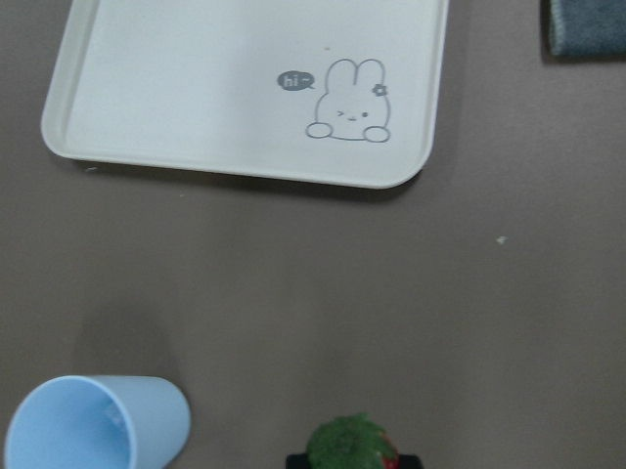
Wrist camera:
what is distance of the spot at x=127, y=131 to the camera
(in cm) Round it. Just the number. 36
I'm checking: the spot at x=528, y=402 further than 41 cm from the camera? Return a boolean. false
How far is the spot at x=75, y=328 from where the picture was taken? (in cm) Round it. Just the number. 34
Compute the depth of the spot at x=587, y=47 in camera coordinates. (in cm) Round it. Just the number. 29
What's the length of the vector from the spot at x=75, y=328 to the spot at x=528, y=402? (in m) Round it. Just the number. 0.31
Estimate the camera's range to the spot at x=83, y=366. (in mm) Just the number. 330
